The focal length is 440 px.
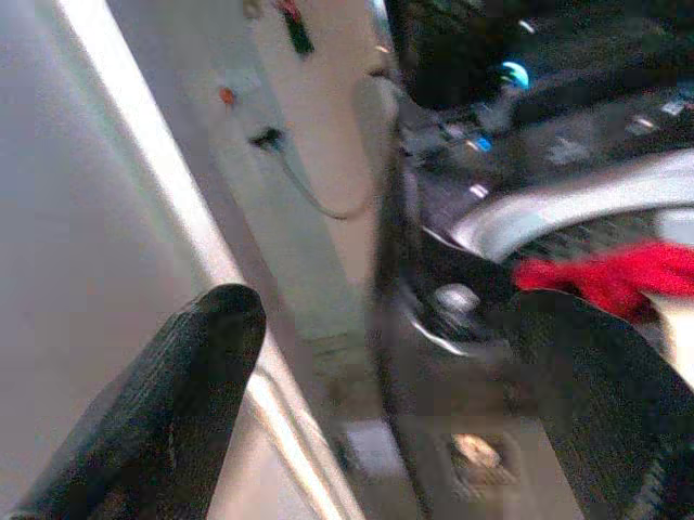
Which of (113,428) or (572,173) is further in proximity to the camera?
(572,173)

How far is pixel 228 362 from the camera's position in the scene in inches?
3.15

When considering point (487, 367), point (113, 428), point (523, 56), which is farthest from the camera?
point (523, 56)

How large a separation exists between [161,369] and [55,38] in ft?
0.584

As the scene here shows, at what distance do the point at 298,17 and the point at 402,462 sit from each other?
3.617 feet

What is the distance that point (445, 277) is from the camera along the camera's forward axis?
324mm

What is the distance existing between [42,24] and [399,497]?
1.151ft

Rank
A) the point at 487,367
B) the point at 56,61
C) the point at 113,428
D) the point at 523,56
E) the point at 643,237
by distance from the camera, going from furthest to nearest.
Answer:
the point at 643,237, the point at 523,56, the point at 487,367, the point at 56,61, the point at 113,428

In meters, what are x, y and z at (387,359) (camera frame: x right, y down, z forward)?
(0.022, 0.061, 0.281)

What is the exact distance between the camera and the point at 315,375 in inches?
11.36

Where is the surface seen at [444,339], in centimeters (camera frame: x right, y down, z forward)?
(5.4, 4.6, 26.5)

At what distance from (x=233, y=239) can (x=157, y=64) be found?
8.7cm

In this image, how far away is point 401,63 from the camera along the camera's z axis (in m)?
0.485

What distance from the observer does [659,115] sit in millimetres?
512

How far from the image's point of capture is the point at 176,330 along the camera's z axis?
74 millimetres

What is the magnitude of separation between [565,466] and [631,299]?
20.9cm

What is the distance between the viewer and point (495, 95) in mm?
506

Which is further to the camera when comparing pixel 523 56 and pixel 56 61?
pixel 523 56

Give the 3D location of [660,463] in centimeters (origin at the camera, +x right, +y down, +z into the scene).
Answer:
(3.8, 2.5, 5.5)

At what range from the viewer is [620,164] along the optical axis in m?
0.557

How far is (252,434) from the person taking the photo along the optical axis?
0.235 m

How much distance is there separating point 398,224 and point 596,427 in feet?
1.029

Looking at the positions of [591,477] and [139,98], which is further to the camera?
[139,98]
